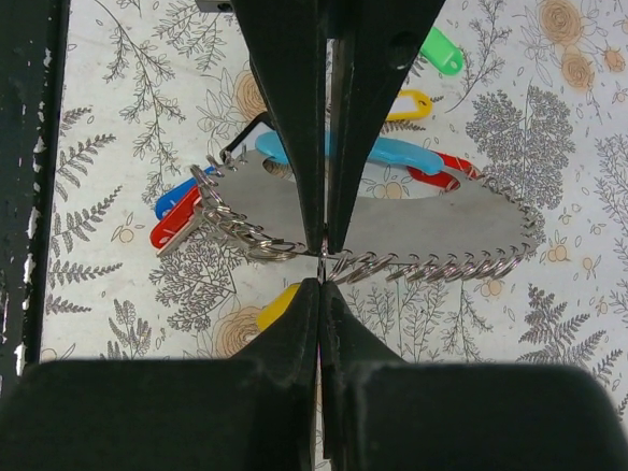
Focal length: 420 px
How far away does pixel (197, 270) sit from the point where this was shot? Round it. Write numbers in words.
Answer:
Twenty-four centimetres
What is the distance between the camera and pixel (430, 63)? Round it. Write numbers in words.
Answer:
Twenty-eight centimetres
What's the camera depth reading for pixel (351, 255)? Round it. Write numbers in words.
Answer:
Sixteen centimetres
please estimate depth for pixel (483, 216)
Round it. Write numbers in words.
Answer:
Twenty centimetres
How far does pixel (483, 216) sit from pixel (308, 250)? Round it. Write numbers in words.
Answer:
Ten centimetres
